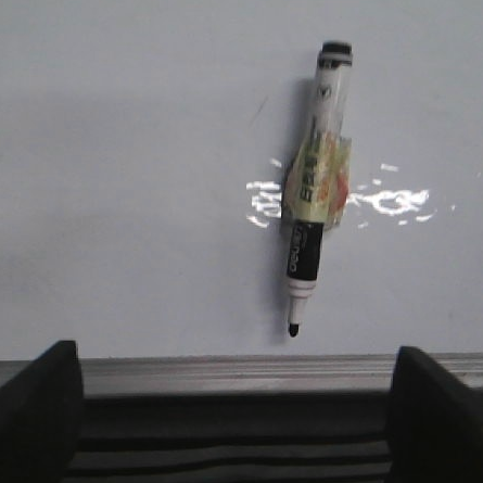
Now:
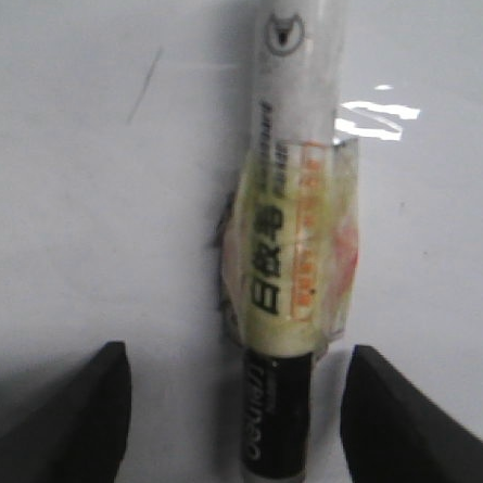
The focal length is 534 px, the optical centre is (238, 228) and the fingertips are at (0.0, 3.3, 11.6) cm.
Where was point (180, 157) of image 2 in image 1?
[270, 143]
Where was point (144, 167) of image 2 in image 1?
[254, 146]
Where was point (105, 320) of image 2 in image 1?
[227, 215]
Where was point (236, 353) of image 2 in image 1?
[289, 227]
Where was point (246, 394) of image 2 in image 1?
[293, 241]
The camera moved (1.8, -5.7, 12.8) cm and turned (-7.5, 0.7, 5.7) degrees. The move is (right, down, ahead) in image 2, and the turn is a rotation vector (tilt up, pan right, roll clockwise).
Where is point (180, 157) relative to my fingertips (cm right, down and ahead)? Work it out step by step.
Match in image 1: (270, 143)
Lens distortion: small
Corrected for the turn = (270, 143) rotated by (7.5, -0.7, -5.7) degrees = (252, 67)
Disparity in y = 67 - 157 = -90 px
Pixels from centre = 67 - 228 = -161 px
Depth = (focal length * move down - pixels from centre * move ahead) / disparity = (534 * (-5.7) - (-161) * 12.8) / (-90) = (-3043.8 - (-2060.8)) / (-90) = -983 / (-90) = 10.9 cm
Right of the camera = (x - centre x) * depth / focal length = (180 - 238) * 10.9 / 534 = -1.2 cm
Down from the camera = (y - centre y) * depth / focal length = (157 - 228) * 10.9 / 534 = -1.4 cm
Offset = (right, down, depth) - fingertips = (-1.2, -1.4, 10.9) - (0.0, 3.3, 11.6) = (-1.2, -4.7, -0.7) cm
Would the fingertips close on that exact spot? no
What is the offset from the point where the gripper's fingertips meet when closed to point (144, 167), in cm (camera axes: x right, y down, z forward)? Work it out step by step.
Match in image 1: (254, 146)
Lens distortion: small
Corrected for the turn = (254, 146) rotated by (7.5, -0.7, -5.7) degrees = (236, 72)
Disparity in y = 72 - 167 = -95 px
Pixels from centre = 72 - 228 = -156 px
Depth = (focal length * move down - pixels from centre * move ahead) / disparity = (534 * (-5.7) - (-156) * 12.8) / (-95) = (-3043.8 - (-1996.8)) / (-95) = -1047 / (-95) = 11.0 cm
Right of the camera = (x - centre x) * depth / focal length = (144 - 238) * 11.0 / 534 = -1.9 cm
Down from the camera = (y - centre y) * depth / focal length = (167 - 228) * 11.0 / 534 = -1.3 cm
Offset = (right, down, depth) - fingertips = (-1.9, -1.3, 11.0) - (0.0, 3.3, 11.6) = (-1.9, -4.6, -0.6) cm
Would the fingertips close on that exact spot? no
